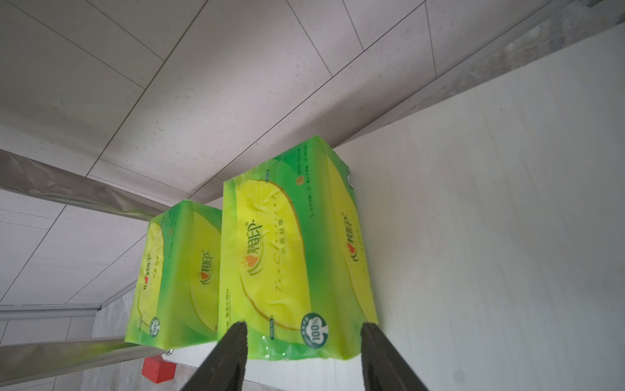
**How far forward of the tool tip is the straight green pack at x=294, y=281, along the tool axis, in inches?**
Something like 1.4 inches.

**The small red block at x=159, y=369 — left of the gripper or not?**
yes

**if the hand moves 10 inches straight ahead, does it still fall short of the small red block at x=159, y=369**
no

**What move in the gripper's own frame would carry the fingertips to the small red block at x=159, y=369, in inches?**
The gripper should go 9.5 inches to the left, 11.9 inches down and 5.9 inches forward.

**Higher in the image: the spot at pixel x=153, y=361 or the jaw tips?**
The jaw tips are higher in the image.

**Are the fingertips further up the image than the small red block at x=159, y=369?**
Yes.

